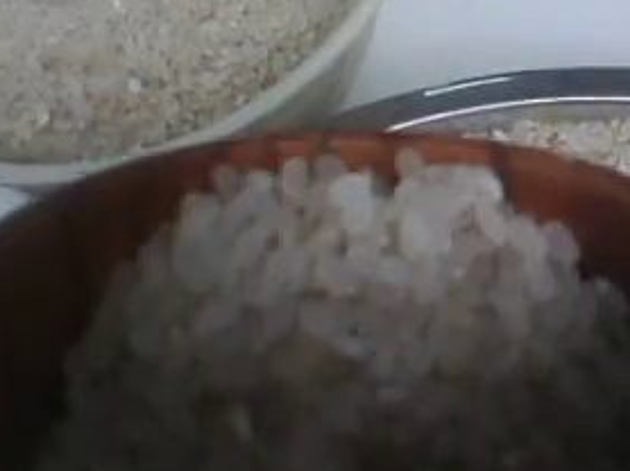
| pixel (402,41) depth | 10.5 inches. |
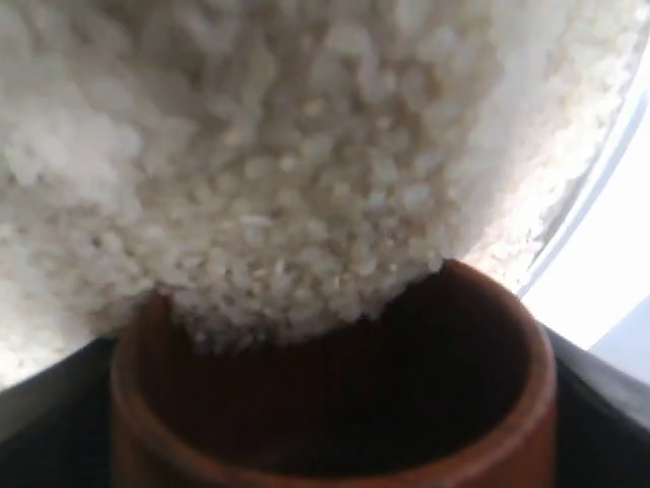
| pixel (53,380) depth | 3.2 inches. |
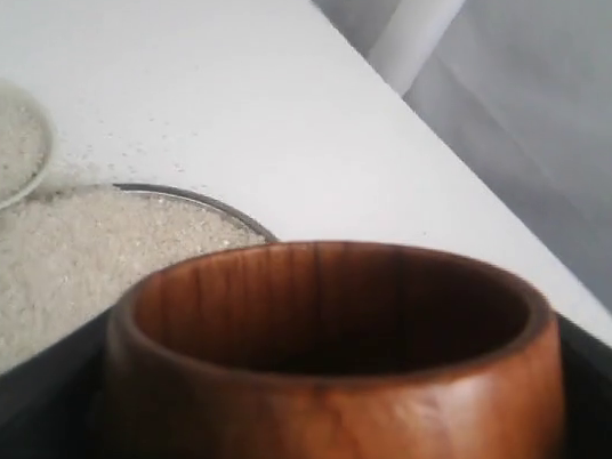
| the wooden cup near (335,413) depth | 2.6 inches. |
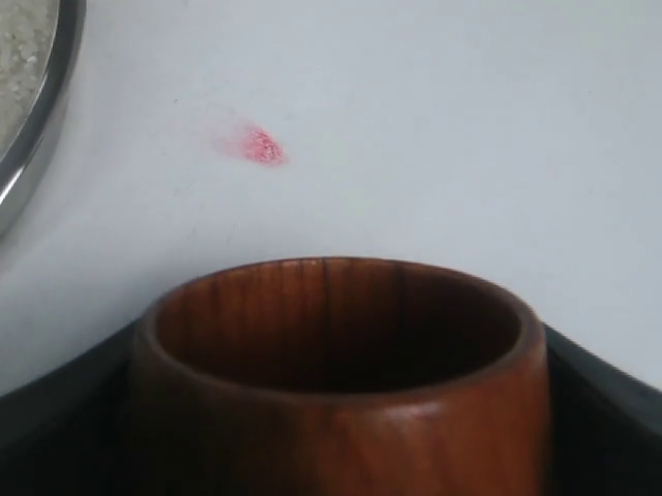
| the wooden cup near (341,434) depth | 2.5 inches. |
